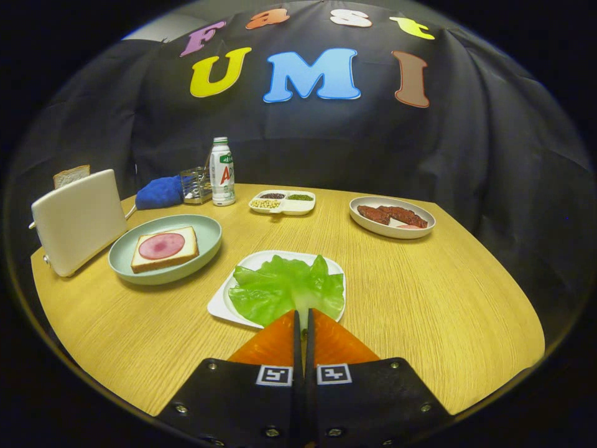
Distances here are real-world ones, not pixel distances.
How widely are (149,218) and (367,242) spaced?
0.537m

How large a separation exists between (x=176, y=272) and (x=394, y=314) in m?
0.258

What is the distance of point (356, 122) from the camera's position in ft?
1.961

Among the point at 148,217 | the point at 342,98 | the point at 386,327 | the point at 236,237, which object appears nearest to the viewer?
the point at 386,327

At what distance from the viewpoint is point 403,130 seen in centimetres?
57.5

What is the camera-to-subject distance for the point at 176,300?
196 mm

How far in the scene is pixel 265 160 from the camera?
709 millimetres

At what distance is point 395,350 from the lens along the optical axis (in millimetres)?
138

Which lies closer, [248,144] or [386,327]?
[386,327]

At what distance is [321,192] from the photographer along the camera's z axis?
0.643 m

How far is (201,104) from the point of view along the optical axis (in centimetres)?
67.9

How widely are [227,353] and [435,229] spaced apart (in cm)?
48.0

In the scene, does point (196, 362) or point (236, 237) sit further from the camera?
point (236, 237)

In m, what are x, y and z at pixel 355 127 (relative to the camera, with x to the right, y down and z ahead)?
(0.190, -0.381, 0.604)

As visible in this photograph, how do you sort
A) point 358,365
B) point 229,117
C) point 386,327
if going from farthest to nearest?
point 229,117
point 386,327
point 358,365

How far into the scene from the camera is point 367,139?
2.012 ft

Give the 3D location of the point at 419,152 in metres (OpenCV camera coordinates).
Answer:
(0.426, -0.299, 0.591)

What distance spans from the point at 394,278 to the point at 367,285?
0.044 m

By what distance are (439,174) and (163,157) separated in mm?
1207

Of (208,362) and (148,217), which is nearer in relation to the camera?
(208,362)

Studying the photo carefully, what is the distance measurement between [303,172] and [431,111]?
570 millimetres

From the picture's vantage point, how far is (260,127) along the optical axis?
677 mm

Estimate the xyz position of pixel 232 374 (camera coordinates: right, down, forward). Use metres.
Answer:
(-0.029, 0.072, 0.060)
